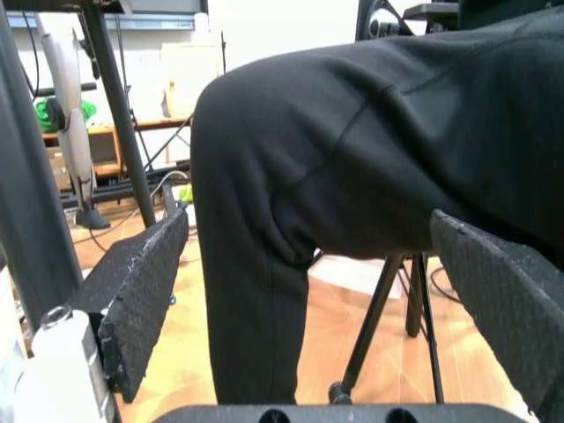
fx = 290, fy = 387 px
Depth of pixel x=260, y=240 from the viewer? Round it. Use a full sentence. Pixel x=260, y=240 is at a depth of 33 centimetres.
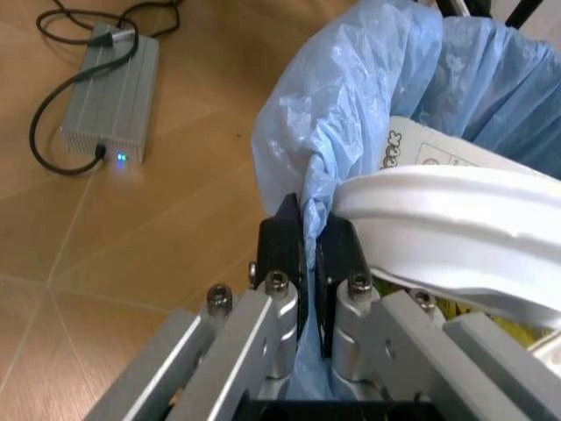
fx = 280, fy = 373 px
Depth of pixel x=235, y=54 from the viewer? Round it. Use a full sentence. Pixel x=235, y=54 is at a depth of 83 centimetres.
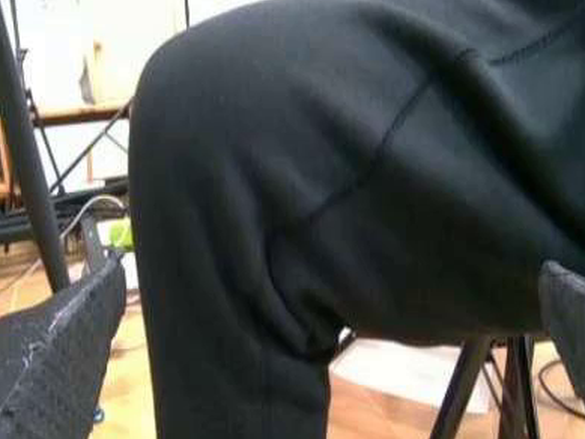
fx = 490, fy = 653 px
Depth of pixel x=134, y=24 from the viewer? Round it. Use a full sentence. Pixel x=134, y=24 is at a depth of 215 centimetres.
